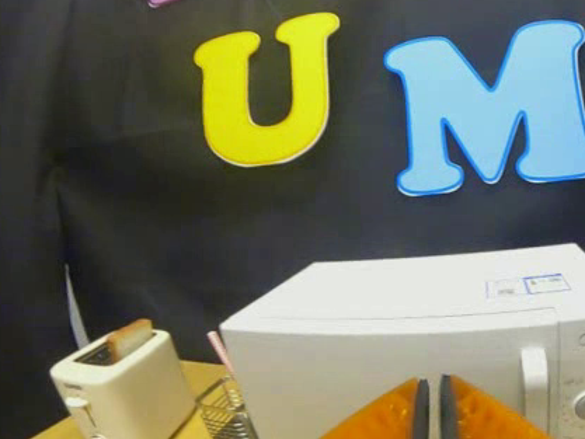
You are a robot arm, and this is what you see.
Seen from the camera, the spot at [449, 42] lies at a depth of 667 mm.
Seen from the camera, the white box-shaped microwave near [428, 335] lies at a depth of 354 mm.
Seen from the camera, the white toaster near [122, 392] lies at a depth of 533 mm.
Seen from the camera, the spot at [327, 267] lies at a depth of 640 mm.
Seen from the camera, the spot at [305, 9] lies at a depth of 789 mm.
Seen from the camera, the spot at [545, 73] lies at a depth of 599 mm.
